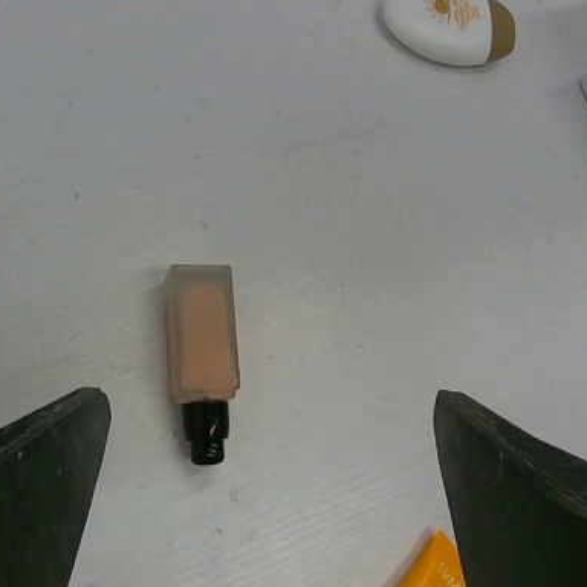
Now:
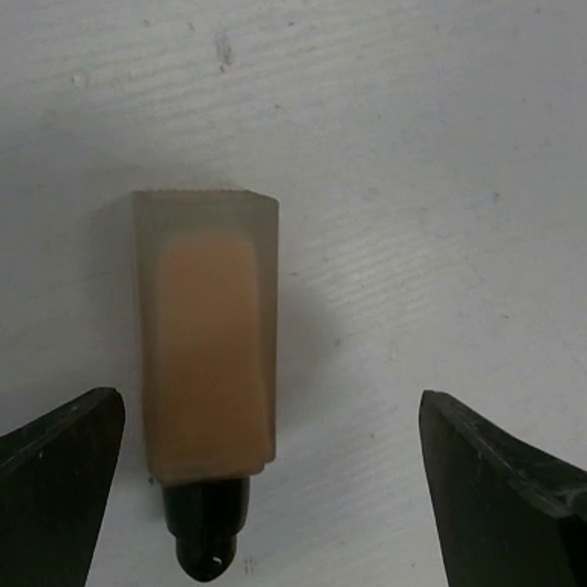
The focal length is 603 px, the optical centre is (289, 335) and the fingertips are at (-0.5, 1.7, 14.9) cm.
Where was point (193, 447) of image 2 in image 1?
[198, 377]
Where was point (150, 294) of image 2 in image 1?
[177, 309]
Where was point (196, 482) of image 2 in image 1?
[200, 401]
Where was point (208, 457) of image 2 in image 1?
[206, 384]
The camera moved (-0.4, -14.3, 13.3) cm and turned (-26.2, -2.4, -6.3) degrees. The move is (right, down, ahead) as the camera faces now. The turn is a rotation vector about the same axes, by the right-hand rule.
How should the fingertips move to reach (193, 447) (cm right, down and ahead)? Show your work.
Match in image 1: (198, 377)
Lens distortion: small
Without the rotation = (198, 377) rotated by (26.2, 2.4, 6.3) degrees = (230, 80)
Parallax in y = 80 - 447 = -367 px
Pixels from centre = 80 - 335 = -255 px
Depth = (focal length * move down - pixels from centre * move ahead) / parallax = (603 * (-14.3) - (-255) * 13.3) / (-367) = (-8622.9 - (-3391.5)) / (-367) = -5231.4 / (-367) = 14.3 cm
Right of the camera = (x - centre x) * depth / focal length = (193 - 289) * 14.3 / 603 = -2.3 cm
Down from the camera = (y - centre y) * depth / focal length = (447 - 335) * 14.3 / 603 = 2.7 cm
Offset = (right, down, depth) - fingertips = (-2.3, 2.7, 14.3) - (-0.5, 1.7, 14.9) = (-1.8, 1.0, -0.6) cm
Is that point where the fingertips would close? yes
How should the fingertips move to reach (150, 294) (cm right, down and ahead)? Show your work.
Match in image 1: (177, 309)
Lens distortion: small
Without the rotation = (177, 309) rotated by (26.2, 2.4, 6.3) degrees = (210, -6)
Parallax in y = -6 - 294 = -300 px
Pixels from centre = -6 - 335 = -341 px
Depth = (focal length * move down - pixels from centre * move ahead) / parallax = (603 * (-14.3) - (-341) * 13.3) / (-300) = (-8622.9 - (-4535.3)) / (-300) = -4087.6 / (-300) = 13.6 cm
Right of the camera = (x - centre x) * depth / focal length = (150 - 289) * 13.6 / 603 = -3.1 cm
Down from the camera = (y - centre y) * depth / focal length = (294 - 335) * 13.6 / 603 = -0.9 cm
Offset = (right, down, depth) - fingertips = (-3.1, -0.9, 13.6) - (-0.5, 1.7, 14.9) = (-2.6, -2.6, -1.3) cm
Is that point where the fingertips would close? no
